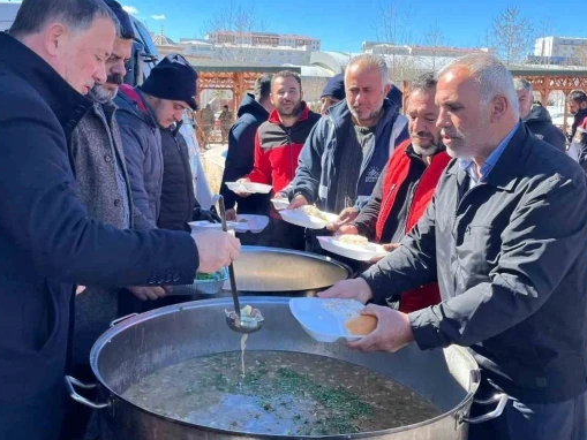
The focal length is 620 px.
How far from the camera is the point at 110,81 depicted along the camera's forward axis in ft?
7.71

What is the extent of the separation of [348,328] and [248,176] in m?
3.56

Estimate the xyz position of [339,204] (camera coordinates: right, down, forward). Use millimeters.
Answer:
(296, -103, 4059)

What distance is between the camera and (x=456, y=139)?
191 centimetres

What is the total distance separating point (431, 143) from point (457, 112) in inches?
37.5

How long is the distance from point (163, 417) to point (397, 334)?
721mm

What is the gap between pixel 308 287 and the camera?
9.30ft

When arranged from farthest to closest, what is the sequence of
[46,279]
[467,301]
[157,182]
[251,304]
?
[157,182] > [251,304] > [467,301] > [46,279]

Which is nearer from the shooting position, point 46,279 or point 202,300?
point 46,279

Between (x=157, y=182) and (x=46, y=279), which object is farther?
(x=157, y=182)

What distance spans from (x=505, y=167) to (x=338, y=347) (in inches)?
33.1

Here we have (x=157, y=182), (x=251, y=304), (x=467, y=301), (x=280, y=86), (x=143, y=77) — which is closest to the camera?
(x=467, y=301)

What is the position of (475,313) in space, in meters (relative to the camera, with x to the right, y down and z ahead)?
(0.47, 0.24, 1.67)

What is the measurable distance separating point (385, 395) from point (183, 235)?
2.91 feet

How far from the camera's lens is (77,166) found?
2046mm

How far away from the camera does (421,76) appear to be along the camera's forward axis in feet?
9.32

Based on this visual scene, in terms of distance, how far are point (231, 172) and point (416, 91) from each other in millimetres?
2818

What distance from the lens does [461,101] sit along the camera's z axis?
1.88 meters

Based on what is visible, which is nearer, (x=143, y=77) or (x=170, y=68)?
(x=170, y=68)

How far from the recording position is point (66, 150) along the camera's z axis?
1.37m

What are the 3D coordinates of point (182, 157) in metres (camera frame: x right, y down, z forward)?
(-0.56, -0.32, 3.12)

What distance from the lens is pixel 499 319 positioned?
5.48 ft

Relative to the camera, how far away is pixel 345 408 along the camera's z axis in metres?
1.82
